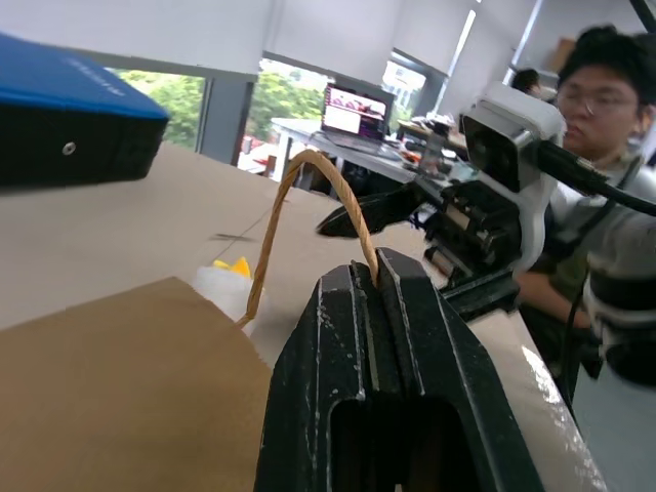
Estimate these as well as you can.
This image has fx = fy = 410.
For this image, determine the depth of pixel (534, 229). Roughly is fine. Spell it out.
Twenty-four centimetres
In this photo, does pixel (610, 62) lie less than 37 centimetres from the point the shot was taken from? Write 1 for yes and 0 for no.
0
Estimate the depth separation of pixel (68, 140) relative to pixel (509, 187). Roughly is fine. Spell it out.
Twenty centimetres
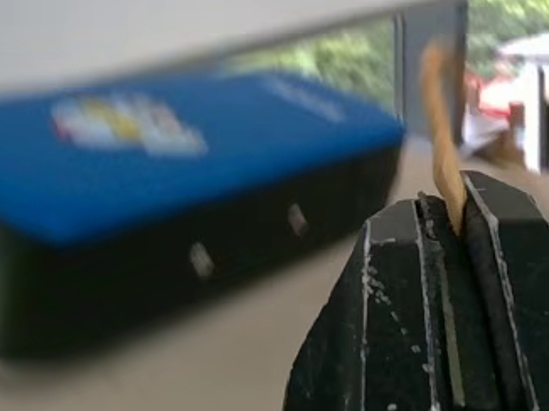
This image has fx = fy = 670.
For this image, determine the depth of pixel (187, 263). Roughly is fine. Spell it out.
Forty-four centimetres
In this photo, does pixel (485, 388) lie less than 10 centimetres from the point the shot was taken from? Write 1 for yes and 0 for no.
1
Estimate the depth separation of pixel (391, 152) relative to pixel (489, 298). Roughly is fine. Spell it out.
Forty-eight centimetres
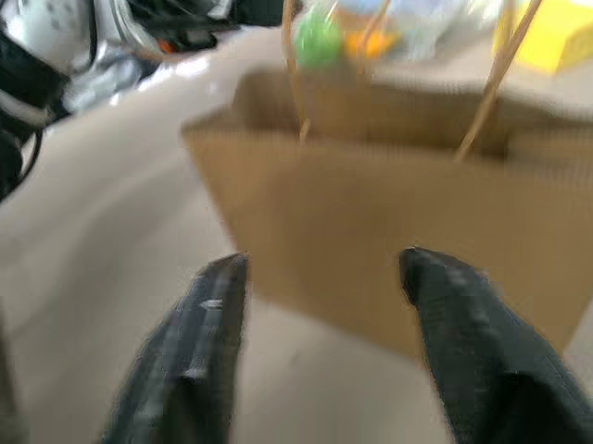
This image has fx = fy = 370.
For this image, determine the depth of pixel (211, 322). Roughly is fine. Spell it out.
Seven centimetres
In this photo, does pixel (148, 43) lie less than 63 centimetres from the point the shot was taken from? Write 1 for yes and 0 for no.
1
Estimate the depth separation of pixel (335, 16) relative to pixel (439, 388). Roughly is fine. Spell it out.
Forty centimetres
